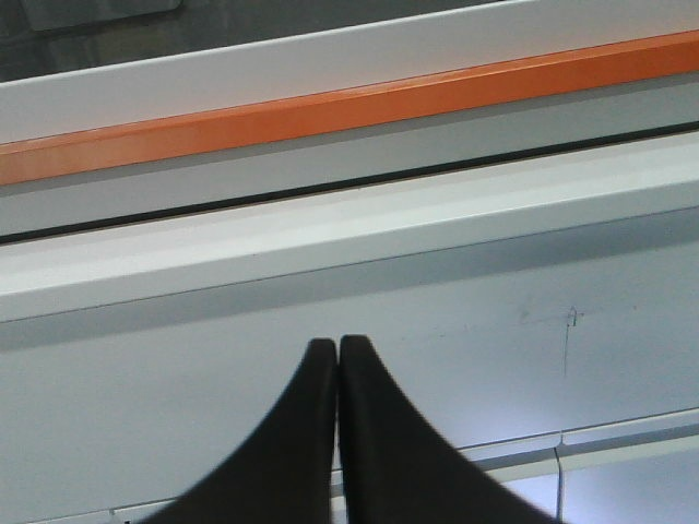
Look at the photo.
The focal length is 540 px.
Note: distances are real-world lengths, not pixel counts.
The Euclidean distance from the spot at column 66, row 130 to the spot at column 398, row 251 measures 22.8 cm.
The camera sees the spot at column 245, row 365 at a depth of 38.0 cm.
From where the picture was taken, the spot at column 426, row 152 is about 37.4 cm away.
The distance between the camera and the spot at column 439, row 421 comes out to 41.7 cm.
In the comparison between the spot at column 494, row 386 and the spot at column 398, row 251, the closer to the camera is the spot at column 398, row 251.
